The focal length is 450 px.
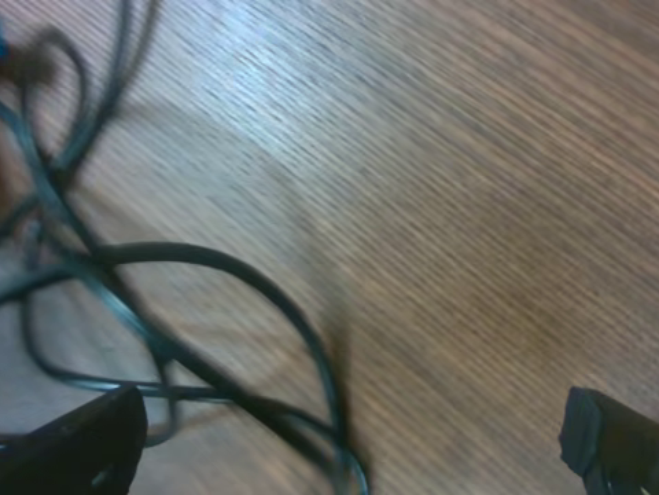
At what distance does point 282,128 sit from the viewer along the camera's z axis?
135mm

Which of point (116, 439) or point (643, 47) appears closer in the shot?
point (116, 439)

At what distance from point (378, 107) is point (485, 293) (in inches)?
2.35

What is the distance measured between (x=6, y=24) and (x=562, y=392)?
0.220 metres

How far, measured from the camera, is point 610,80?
0.108 meters

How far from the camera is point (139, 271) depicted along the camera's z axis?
5.80 inches

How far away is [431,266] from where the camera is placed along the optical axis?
120mm

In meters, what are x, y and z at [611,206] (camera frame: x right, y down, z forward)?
(0.072, -0.010, 0.107)

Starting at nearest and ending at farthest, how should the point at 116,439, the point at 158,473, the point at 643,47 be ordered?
1. the point at 116,439
2. the point at 643,47
3. the point at 158,473

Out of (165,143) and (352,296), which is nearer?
(352,296)

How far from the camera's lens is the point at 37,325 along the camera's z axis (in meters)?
0.159

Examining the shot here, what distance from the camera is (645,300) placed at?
0.104 meters

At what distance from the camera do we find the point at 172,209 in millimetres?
145

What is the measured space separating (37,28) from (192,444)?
0.503ft

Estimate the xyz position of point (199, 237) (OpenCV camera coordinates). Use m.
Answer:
(-0.040, -0.003, 0.141)

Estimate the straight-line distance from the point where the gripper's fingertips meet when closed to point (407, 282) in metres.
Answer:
0.040

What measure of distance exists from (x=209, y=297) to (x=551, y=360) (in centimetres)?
9.9

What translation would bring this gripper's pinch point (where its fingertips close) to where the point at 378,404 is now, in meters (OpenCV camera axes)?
(0.007, 0.009, 0.028)

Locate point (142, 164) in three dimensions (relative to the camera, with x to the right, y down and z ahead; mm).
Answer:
(-61, -27, 149)

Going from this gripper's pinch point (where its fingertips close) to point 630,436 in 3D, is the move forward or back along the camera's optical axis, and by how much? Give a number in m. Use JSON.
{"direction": "back", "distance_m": 0.023}

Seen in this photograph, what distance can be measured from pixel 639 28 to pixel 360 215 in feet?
0.283

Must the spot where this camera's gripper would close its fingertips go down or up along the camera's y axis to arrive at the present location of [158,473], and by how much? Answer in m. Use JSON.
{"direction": "down", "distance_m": 0.036}

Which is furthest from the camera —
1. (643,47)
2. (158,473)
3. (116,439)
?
(158,473)

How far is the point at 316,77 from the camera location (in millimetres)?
132

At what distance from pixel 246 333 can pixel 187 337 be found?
0.066 ft

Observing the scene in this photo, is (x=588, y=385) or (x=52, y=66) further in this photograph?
(x=52, y=66)

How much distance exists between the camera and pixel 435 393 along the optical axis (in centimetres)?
11.8
